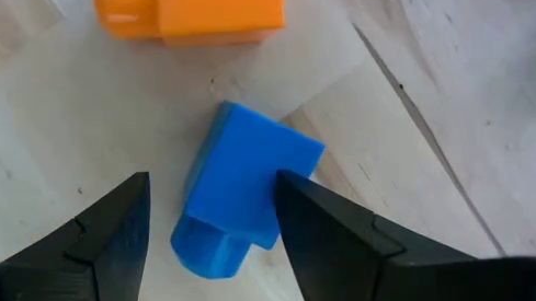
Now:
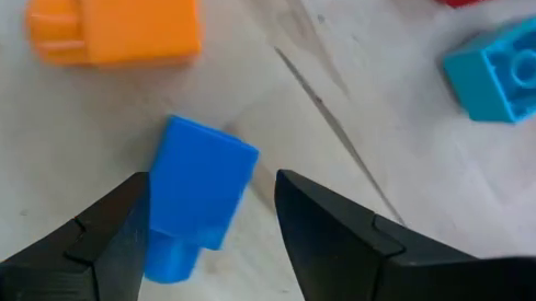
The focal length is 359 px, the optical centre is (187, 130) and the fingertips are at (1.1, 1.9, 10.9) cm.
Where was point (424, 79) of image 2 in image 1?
[531, 67]
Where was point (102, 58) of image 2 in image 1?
[172, 31]
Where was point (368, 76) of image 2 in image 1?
[461, 61]
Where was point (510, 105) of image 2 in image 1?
out of view
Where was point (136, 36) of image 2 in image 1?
[211, 7]
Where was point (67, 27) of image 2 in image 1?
out of view
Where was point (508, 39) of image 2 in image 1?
out of view
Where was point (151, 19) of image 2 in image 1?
out of view
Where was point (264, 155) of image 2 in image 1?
[334, 147]
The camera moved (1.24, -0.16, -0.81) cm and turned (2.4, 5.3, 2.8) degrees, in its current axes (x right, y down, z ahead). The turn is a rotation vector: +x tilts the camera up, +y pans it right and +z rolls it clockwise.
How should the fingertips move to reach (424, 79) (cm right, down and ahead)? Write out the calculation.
In image 1: (531, 67)
Lens distortion: small
With the camera's turn undone = (531, 67) rotated by (-2.4, -5.3, -2.8) degrees = (468, 72)
Disparity in x = 468 - 424 = 44 px
Pixels from centre = 468 - 187 = 281 px
Depth = (focal length · move right - pixels from centre · move ahead) / disparity = (359 · 1.24 - 281 · (-0.81)) / 44 = (445.16 - (-227.61)) / 44 = 672.77 / 44 = 15.3 cm
Right of the camera ≈ 10.3 cm
Down from the camera ≈ -2.2 cm
Offset = (right, down, depth) - fingertips = (10.3, -2.2, 15.3) - (1.1, 1.9, 10.9) = (9.2, -4.1, 4.4) cm
Would closing now pinch that exact spot? no
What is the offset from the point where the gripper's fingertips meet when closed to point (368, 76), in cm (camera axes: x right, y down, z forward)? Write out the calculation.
In image 1: (461, 61)
Lens distortion: small
With the camera's turn undone = (461, 61) rotated by (-2.4, -5.3, -2.8) degrees = (407, 69)
Disparity in x = 407 - 368 = 39 px
Pixels from centre = 407 - 187 = 220 px
Depth = (focal length · move right - pixels from centre · move ahead) / disparity = (359 · 1.24 - 220 · (-0.81)) / 39 = (445.16 - (-178.2)) / 39 = 623.36 / 39 = 16.0 cm
Right of the camera = (x - centre x) · depth / focal length = (368 - 187) · 16.0 / 359 = 8.1 cm
Down from the camera = (y - centre y) · depth / focal length = (76 - 130) · 16.0 / 359 = -2.4 cm
Offset = (right, down, depth) - fingertips = (8.1, -2.4, 16.0) - (1.1, 1.9, 10.9) = (7.0, -4.3, 5.1) cm
Would closing now pinch that exact spot? no
